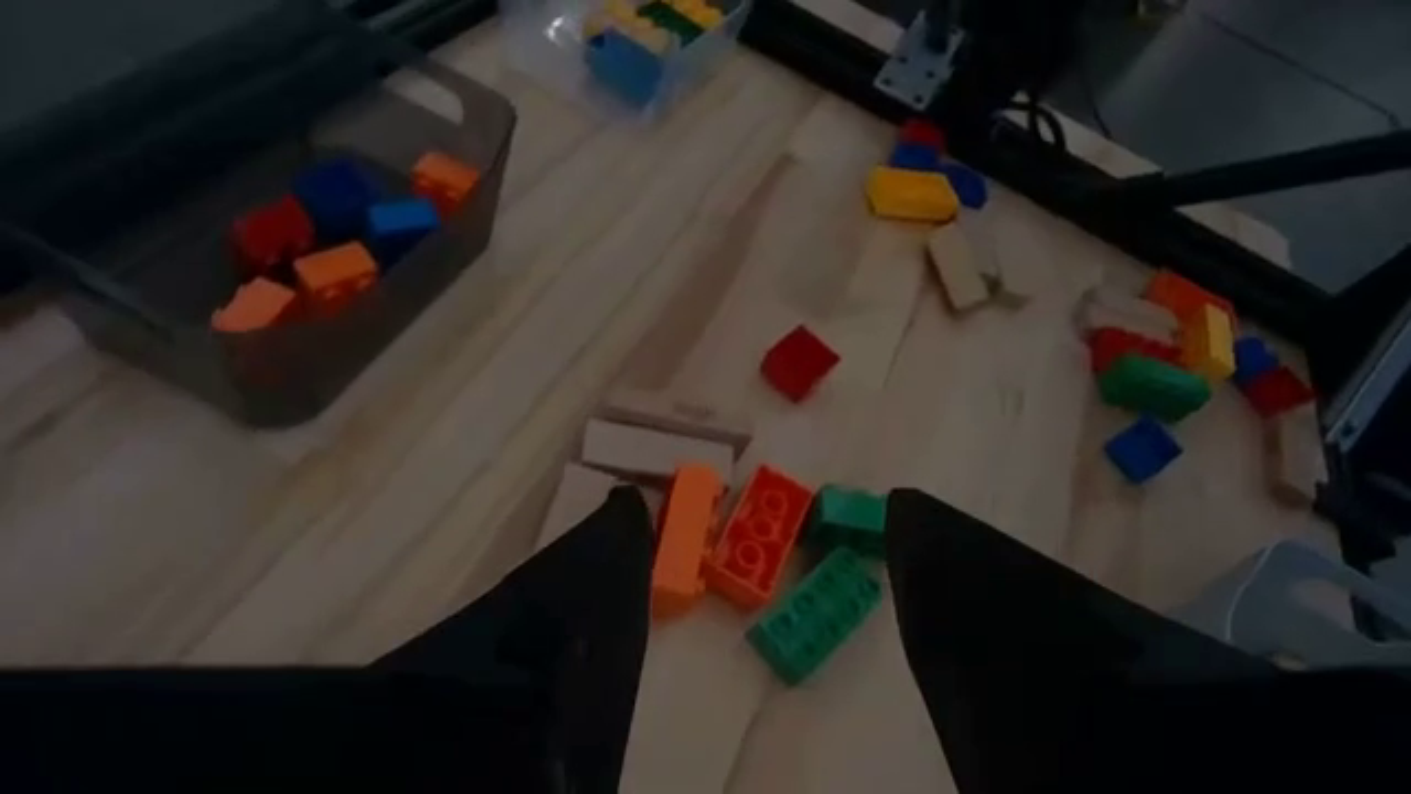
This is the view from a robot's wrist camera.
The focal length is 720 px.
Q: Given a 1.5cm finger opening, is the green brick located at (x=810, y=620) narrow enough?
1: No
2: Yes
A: 1
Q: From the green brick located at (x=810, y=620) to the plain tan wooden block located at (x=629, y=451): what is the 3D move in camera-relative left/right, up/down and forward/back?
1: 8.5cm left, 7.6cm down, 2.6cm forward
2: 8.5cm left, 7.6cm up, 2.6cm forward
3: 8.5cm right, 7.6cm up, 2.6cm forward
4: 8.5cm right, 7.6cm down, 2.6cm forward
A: 2
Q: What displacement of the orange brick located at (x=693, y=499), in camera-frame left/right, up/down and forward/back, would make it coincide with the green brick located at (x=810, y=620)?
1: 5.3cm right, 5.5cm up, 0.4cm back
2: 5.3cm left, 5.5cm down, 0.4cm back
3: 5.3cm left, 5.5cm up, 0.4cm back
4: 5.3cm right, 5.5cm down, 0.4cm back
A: 4
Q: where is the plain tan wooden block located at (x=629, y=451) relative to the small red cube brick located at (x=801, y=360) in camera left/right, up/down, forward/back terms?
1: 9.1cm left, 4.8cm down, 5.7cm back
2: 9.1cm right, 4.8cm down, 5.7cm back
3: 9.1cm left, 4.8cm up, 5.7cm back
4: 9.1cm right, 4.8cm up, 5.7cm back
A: 1
